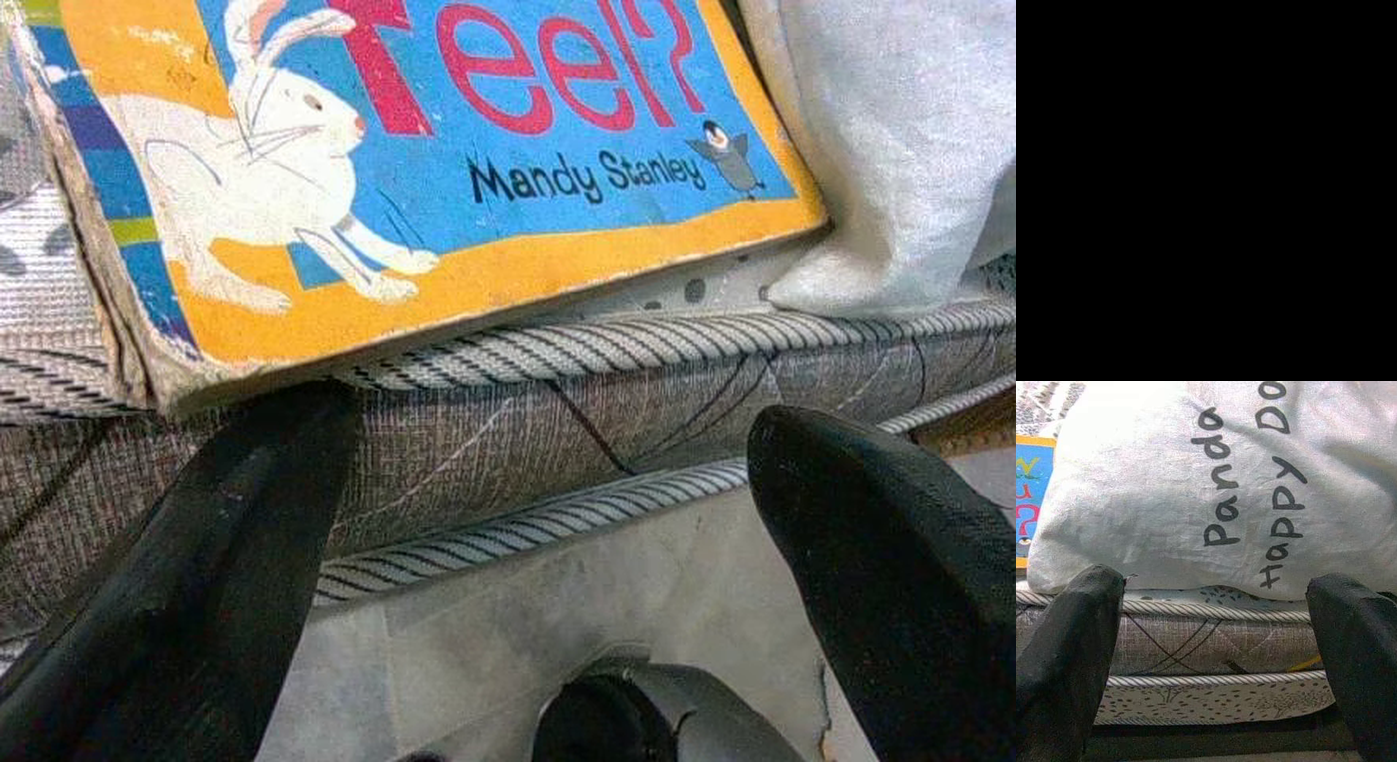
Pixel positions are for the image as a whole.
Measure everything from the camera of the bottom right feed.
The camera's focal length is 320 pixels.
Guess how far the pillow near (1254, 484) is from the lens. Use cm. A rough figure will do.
Approximately 20 cm
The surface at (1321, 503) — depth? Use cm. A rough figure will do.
Approximately 21 cm
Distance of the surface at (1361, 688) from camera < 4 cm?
No
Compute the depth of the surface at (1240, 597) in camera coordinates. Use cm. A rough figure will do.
Approximately 27 cm
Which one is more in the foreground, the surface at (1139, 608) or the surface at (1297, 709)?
The surface at (1139, 608)
